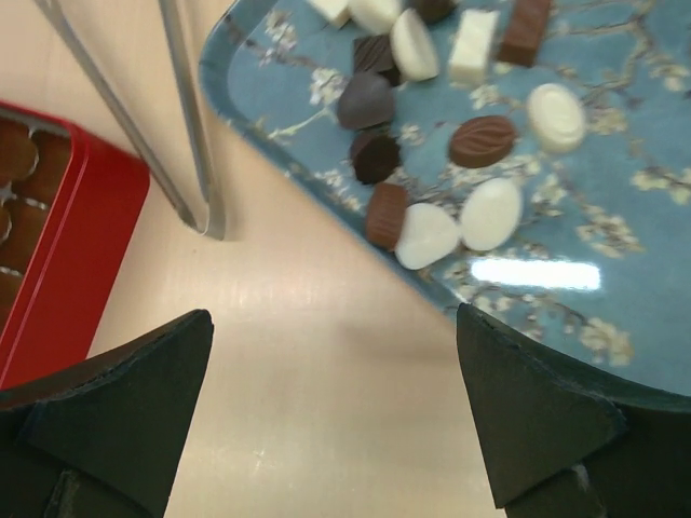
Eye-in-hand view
Which one's further back, point (470, 235) or point (259, 51)?
point (259, 51)

From the viewpoint of this shot, is point (537, 244) under 0.089 m away? (Y/N)
N

Say whether the blue flowered tray located at (604, 280) sits closer to the lens than point (224, 381) does. (Y/N)
Y

Between point (612, 352) and point (404, 97), what's closest to the camera?
point (612, 352)

